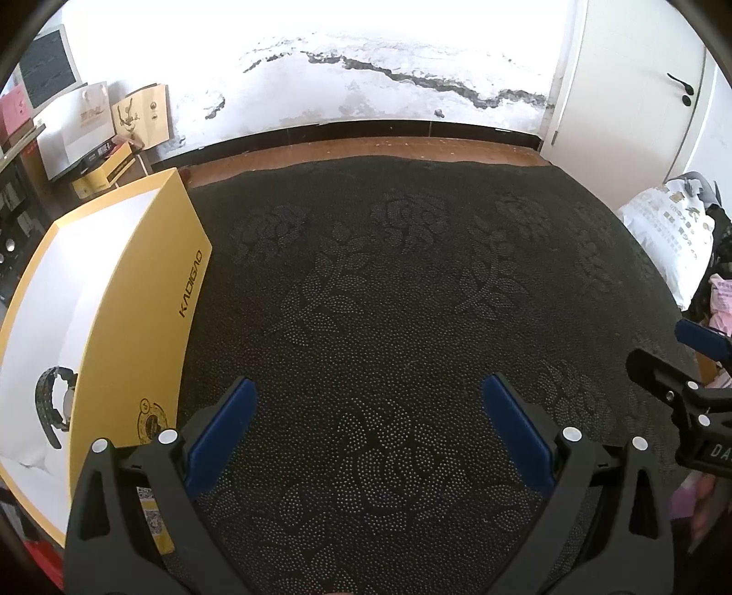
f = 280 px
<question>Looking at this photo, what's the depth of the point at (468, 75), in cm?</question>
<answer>110.3 cm</answer>
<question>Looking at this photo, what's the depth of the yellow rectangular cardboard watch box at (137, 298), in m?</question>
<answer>0.143 m</answer>
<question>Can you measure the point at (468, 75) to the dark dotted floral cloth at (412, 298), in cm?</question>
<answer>156.9 cm</answer>
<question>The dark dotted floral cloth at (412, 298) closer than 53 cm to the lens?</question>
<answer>Yes</answer>
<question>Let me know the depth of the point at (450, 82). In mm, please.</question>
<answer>1140 mm</answer>
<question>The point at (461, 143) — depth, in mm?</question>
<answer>1397 mm</answer>
